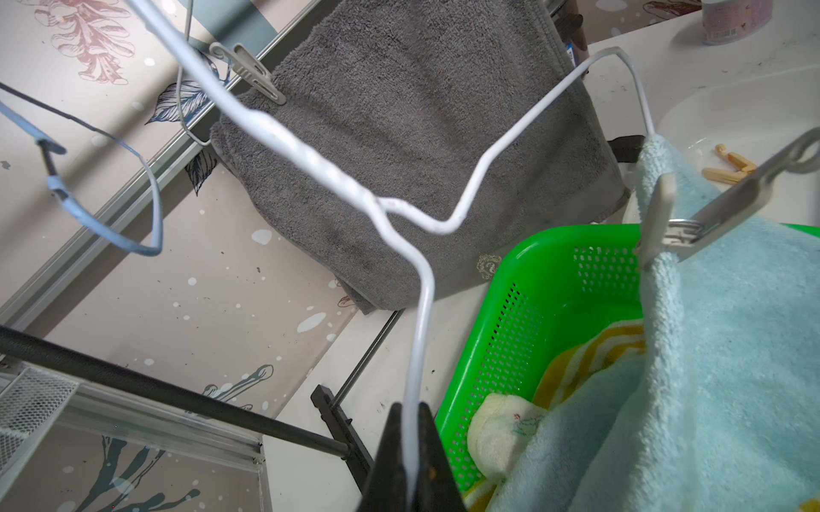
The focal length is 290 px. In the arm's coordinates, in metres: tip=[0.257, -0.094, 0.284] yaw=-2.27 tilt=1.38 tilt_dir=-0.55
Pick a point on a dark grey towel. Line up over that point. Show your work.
Dark grey towel: at (408, 80)
Going straight down, the gripper lands at: (561, 502)
Offset right in the image ≈ 0.017 m (measured in the arm's xy plane; from this camera angle, the point appears left of the landing spot)
Offset up in the image ≈ 0.302 m
Image right, in the arm's axes = (cos(yaw), sin(yaw)) = (cos(-2.27), sin(-2.27)) = (-0.644, -0.765)
Image up, in the arm's axes = (-sin(yaw), cos(yaw)) = (0.765, -0.644)
Move = offset right × image right + offset up × image up = 0.017 × (-0.644, -0.765) + 0.302 × (0.765, -0.644) = (0.220, -0.207) m
New position = tip + move = (0.257, -0.094) + (0.220, -0.207) = (0.477, -0.301) m
Distance to move = √(0.220² + (-0.207)²) = 0.302 m
Lined up before the move (within 0.02 m)? 0.302 ≥ 0.02, so no
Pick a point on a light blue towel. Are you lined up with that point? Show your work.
Light blue towel: at (713, 440)
Going straight down, the gripper lands at: (561, 502)
Offset right in the image ≈ 0.091 m
Offset up in the image ≈ 0.021 m
Image right, in the arm's axes = (cos(yaw), sin(yaw)) = (cos(-2.27), sin(-2.27)) = (-0.644, -0.765)
Image up, in the arm's axes = (-sin(yaw), cos(yaw)) = (0.765, -0.644)
Move = offset right × image right + offset up × image up = 0.091 × (-0.644, -0.765) + 0.021 × (0.765, -0.644) = (-0.043, -0.083) m
New position = tip + move = (0.257, -0.094) + (-0.043, -0.083) = (0.214, -0.177) m
Distance to move = √((-0.043)² + (-0.083)²) = 0.093 m
Lined up (within 0.02 m)? 0.093 ≥ 0.02, so no
